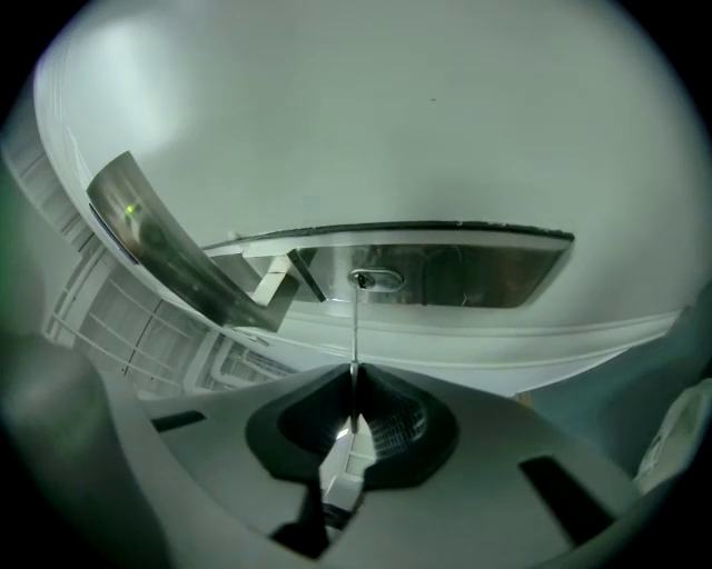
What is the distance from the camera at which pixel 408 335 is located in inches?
7.95

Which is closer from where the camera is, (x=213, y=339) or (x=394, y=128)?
(x=394, y=128)

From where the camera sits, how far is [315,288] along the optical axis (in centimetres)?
13.1

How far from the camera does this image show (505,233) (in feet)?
0.241

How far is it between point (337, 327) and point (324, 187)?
18.7 cm

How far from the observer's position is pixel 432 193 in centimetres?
7.3

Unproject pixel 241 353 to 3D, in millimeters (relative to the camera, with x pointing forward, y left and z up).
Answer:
(1181, 962, -607)

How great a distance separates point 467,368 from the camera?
0.217 m

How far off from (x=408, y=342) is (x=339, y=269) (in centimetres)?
15.6

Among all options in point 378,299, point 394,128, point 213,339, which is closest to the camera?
point 394,128

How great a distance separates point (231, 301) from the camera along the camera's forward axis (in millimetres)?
75

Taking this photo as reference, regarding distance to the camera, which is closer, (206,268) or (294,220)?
(206,268)

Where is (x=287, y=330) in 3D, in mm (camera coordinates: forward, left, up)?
(276, 122, -86)

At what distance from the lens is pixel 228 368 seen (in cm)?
104.7

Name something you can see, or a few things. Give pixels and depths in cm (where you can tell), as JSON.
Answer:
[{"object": "plate", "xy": [490, 273], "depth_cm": 9.0}, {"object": "thin key", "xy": [355, 328]}, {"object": "keyhole", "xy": [363, 279], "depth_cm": 12.3}]

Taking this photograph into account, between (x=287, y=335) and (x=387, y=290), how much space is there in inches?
9.28

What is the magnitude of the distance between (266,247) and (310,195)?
0.179 feet

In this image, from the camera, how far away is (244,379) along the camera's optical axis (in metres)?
1.170
